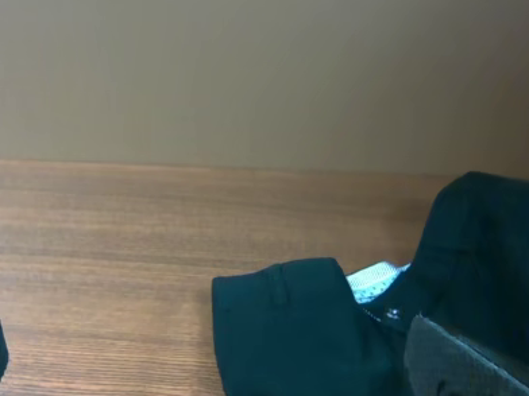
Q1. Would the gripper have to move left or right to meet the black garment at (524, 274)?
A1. Right.

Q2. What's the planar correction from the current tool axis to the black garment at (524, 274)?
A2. 22.5 cm right / 12.1 cm down.

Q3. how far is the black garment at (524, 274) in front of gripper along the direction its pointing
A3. About 18.2 cm.

